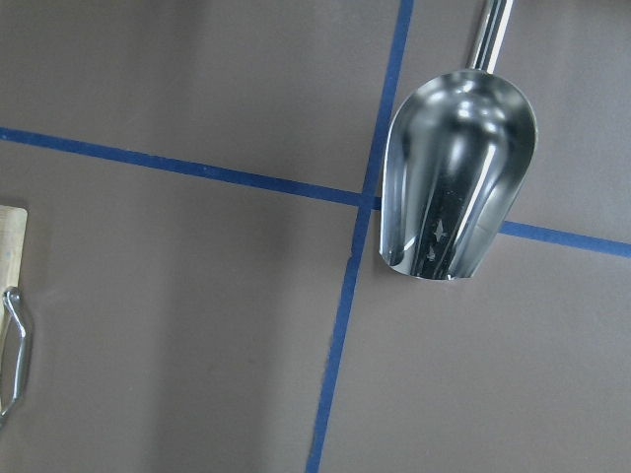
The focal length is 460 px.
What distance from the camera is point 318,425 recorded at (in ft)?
1.162

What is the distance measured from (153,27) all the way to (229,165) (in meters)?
0.121

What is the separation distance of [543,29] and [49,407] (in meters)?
0.481

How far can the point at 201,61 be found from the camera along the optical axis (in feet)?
1.148

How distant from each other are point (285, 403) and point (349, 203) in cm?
16.3

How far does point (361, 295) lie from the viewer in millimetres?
350

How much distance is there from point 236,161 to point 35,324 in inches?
8.08

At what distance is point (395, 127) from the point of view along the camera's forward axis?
12.09 inches

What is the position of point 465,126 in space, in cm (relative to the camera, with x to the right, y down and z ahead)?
(10.1, -7.3, 30.8)

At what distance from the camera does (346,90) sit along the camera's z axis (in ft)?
1.136

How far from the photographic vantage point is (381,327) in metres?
0.350

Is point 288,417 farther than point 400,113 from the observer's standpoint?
Yes

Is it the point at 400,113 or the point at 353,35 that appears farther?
the point at 353,35

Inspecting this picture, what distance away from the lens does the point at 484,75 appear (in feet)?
0.969

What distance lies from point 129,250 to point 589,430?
379mm

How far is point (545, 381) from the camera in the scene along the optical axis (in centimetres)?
34.6

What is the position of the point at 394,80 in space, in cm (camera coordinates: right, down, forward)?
(5.9, -11.7, 34.5)

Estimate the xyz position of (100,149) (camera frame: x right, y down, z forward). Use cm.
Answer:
(-16.9, -6.7, 35.5)

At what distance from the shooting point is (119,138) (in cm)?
35.4

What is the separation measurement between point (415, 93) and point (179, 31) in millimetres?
188
